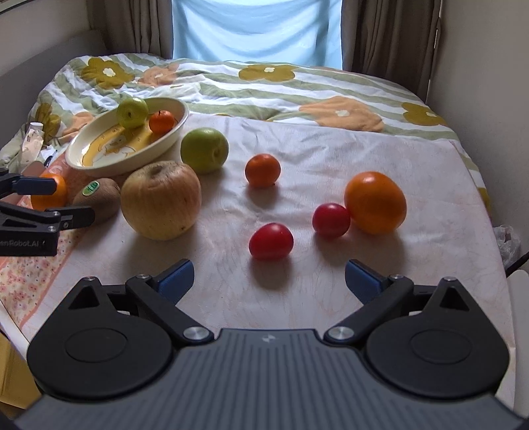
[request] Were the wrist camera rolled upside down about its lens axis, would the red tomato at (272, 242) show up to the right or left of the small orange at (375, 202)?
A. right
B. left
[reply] A
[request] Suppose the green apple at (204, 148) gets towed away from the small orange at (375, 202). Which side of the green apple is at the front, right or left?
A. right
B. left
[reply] B
